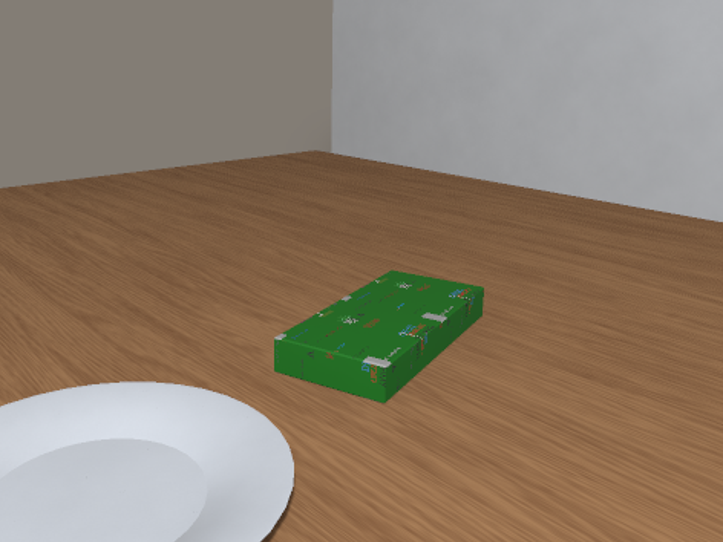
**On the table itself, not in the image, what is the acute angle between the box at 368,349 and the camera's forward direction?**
around 28°

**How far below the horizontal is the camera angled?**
around 18°

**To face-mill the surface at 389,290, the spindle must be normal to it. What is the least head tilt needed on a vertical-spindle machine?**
around 0°

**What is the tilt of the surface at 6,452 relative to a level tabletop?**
around 27°

